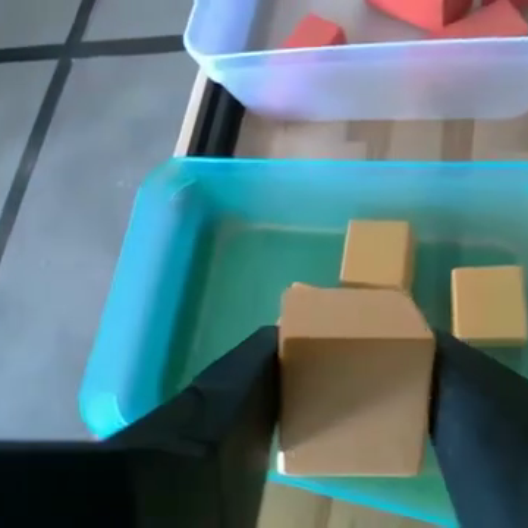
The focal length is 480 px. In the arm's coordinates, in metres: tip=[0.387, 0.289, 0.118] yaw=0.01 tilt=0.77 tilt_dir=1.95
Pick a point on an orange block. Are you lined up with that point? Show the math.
Orange block: pixel (355, 383)
Going straight down, the gripper lands at: (356, 351)
Offset right in the picture ≈ 0.004 m
Offset up in the picture ≈ -0.010 m
Picture right, in the arm's axes = (cos(yaw), sin(yaw)) = (cos(0.01), sin(0.01)) = (1.000, 0.010)
Picture up, in the arm's axes = (-sin(yaw), cos(yaw)) = (-0.010, 1.000)
Move = offset right × picture right + offset up × picture up = 0.004 × (1.000, 0.010) + (-0.010) × (-0.010, 1.000) = (0.004, -0.010) m
Target = tip + move = (0.387, 0.289) + (0.004, -0.010) = (0.391, 0.279) m
Length of the move = √(0.004² + (-0.010)²) = 0.011 m
Lined up (within 0.02 m)? 0.011 < 0.02, so yes
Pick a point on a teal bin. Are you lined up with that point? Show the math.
Teal bin: pixel (157, 294)
Going straight down, the gripper lands at: (356, 351)
Offset right in the picture ≈ -0.120 m
Offset up in the picture ≈ 0.049 m
Picture right, in the arm's axes = (cos(yaw), sin(yaw)) = (cos(0.01), sin(0.01)) = (1.000, 0.010)
Picture up, in the arm's axes = (-sin(yaw), cos(yaw)) = (-0.010, 1.000)
Move = offset right × picture right + offset up × picture up = -0.120 × (1.000, 0.010) + 0.049 × (-0.010, 1.000) = (-0.120, 0.048) m
Target = tip + move = (0.387, 0.289) + (-0.120, 0.048) = (0.267, 0.337) m
Length of the move = √((-0.120)² + 0.048²) = 0.129 m
Lined up (within 0.02 m)? 0.129 ≥ 0.02, so no
